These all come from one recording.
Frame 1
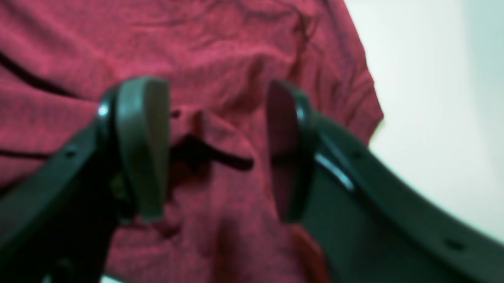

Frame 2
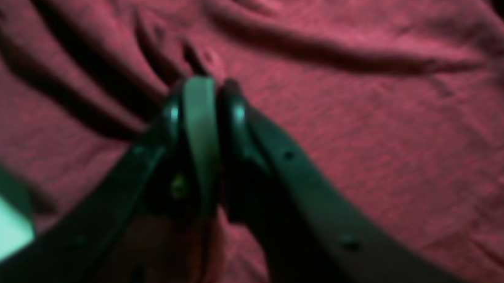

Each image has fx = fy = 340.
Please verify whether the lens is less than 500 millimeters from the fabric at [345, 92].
yes
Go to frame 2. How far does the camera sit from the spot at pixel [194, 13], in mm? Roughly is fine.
181 millimeters
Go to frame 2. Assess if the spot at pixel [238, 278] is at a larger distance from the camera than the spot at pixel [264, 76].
no
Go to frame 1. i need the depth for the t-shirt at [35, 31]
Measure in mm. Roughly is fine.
187 millimeters
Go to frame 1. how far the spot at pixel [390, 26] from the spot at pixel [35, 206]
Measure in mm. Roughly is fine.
247 millimeters
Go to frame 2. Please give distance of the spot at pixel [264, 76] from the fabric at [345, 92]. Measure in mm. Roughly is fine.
45 millimeters
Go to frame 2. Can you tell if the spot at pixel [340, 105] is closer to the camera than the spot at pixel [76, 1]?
no
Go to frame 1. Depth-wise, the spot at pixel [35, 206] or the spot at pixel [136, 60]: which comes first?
the spot at pixel [35, 206]
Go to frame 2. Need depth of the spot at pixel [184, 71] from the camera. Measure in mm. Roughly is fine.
160 millimeters
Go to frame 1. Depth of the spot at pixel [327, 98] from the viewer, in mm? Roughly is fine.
216 millimeters
